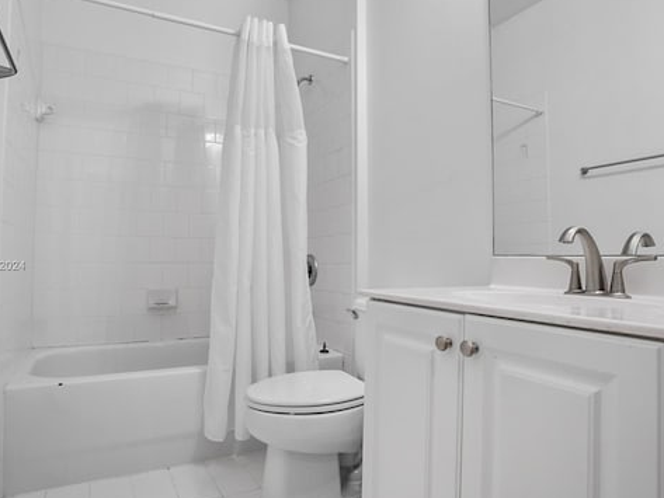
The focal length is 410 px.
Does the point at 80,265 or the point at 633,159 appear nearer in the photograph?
the point at 633,159

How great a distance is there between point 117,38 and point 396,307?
7.36 ft

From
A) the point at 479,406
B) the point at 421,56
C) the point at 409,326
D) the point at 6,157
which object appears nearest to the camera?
the point at 479,406

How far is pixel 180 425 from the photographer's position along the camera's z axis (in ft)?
5.39

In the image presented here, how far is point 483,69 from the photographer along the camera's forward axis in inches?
59.5

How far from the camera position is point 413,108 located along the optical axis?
1.70 metres

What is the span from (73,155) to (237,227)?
1139 mm

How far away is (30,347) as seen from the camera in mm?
1891

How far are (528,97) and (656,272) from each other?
0.64m

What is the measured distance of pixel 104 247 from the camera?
84.0 inches

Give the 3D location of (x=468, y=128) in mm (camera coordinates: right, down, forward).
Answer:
(478, -428, 1532)

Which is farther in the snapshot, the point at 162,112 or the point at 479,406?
the point at 162,112

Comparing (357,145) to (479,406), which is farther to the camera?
(357,145)

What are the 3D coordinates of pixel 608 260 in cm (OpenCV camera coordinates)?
(70, 3, 112)

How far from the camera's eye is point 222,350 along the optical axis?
1.64 m

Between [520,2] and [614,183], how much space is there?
0.69 m

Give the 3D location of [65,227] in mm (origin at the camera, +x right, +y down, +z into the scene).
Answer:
(-1413, -111, 2043)

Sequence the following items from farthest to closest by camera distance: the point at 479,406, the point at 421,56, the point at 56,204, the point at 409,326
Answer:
the point at 56,204 > the point at 421,56 > the point at 409,326 > the point at 479,406

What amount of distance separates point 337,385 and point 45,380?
3.65ft

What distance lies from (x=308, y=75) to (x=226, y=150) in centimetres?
93

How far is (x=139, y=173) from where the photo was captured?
2.25m

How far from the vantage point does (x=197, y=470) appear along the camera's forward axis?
5.32 ft

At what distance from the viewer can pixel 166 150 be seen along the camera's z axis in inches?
91.4
